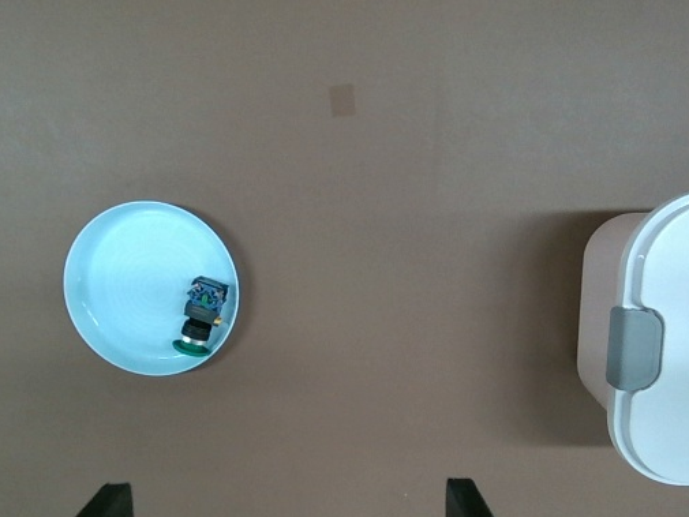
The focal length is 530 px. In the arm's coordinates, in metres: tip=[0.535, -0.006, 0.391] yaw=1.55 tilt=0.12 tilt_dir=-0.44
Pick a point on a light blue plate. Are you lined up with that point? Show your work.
Light blue plate: pixel (135, 259)
Where the gripper would land: (334, 275)
Error right in the picture ~ -0.210 m
Error up in the picture ~ 0.021 m
Picture right, in the arm's axes = (cos(yaw), sin(yaw)) = (cos(1.55), sin(1.55)) = (0.021, 1.000)
Picture up, in the arm's axes = (-sin(yaw), cos(yaw)) = (-1.000, 0.021)
Move = error right * picture right + error up * picture up = -0.210 * (0.021, 1.000) + 0.021 * (-1.000, 0.021) = (-0.025, -0.210) m
Target = tip + move = (0.535, -0.006) + (-0.025, -0.210) = (0.510, -0.216) m
Length of the move = sqrt((-0.025)**2 + (-0.210)**2) = 0.211 m
Lined up (within 0.02 m)? 0.211 >= 0.02, so no
